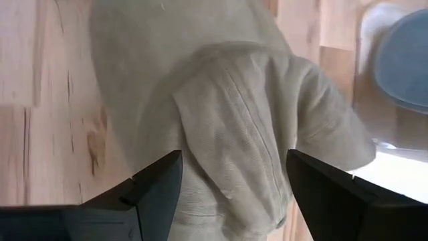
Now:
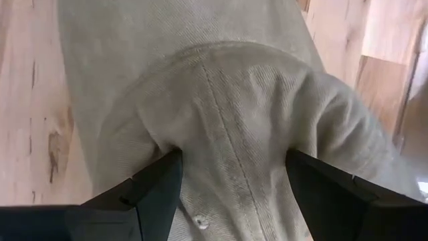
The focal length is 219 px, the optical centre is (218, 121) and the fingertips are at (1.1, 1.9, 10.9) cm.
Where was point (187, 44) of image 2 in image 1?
[202, 45]
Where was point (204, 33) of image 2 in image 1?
[213, 37]
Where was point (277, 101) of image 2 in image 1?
[273, 77]
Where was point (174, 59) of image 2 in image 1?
[195, 57]
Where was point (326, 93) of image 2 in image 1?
[303, 69]
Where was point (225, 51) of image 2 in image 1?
[231, 50]
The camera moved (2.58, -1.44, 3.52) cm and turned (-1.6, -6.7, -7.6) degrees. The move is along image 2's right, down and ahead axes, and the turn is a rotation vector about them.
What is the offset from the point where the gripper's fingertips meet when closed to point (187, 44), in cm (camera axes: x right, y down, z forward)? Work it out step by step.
Same point in image 1: (202, 45)
Lens distortion: small
With the camera's turn undone = (202, 45) rotated by (1.6, 6.7, 7.6) degrees = (238, 38)
Disparity in x = 238 − 187 = 51 px
Pixels from centre = 238 − 218 = 20 px
Depth = (focal length × move right − pixels from centre × move ahead) / disparity = (219 × 2.58 − 20 × 3.52) / 51 = (565.02 − 70.4) / 51 = 494.62 / 51 = 9.7 cm
Right of the camera = (x − centre x) × depth / focal length = (187 − 218) × 9.7 / 219 = -1.4 cm
Down from the camera = (y − centre y) × depth / focal length = (44 − 121) × 9.7 / 219 = -3.4 cm
Offset = (right, down, depth) − fingertips = (-1.4, -3.4, 9.7) − (1.1, 1.9, 10.9) = (-2.5, -5.3, -1.2) cm
Would closing now pinch that exact spot? no
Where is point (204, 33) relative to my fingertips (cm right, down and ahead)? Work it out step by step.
Same point in image 1: (213, 37)
Lens distortion: small
With the camera's turn undone = (213, 37) rotated by (1.6, 6.7, 7.6) degrees = (250, 31)
Disparity in x = 250 − 204 = 46 px
Pixels from centre = 250 − 218 = 32 px
Depth = (focal length × move right − pixels from centre × move ahead) / disparity = (219 × 2.58 − 32 × 3.52) / 46 = (565.02 − 112.64) / 46 = 452.38 / 46 = 9.8 cm
Right of the camera = (x − centre x) × depth / focal length = (204 − 218) × 9.8 / 219 = -0.6 cm
Down from the camera = (y − centre y) × depth / focal length = (33 − 121) × 9.8 / 219 = -3.9 cm
Offset = (right, down, depth) − fingertips = (-0.6, -3.9, 9.8) − (1.1, 1.9, 10.9) = (-1.7, -5.8, -1.1) cm
Would closing now pinch that exact spot? no
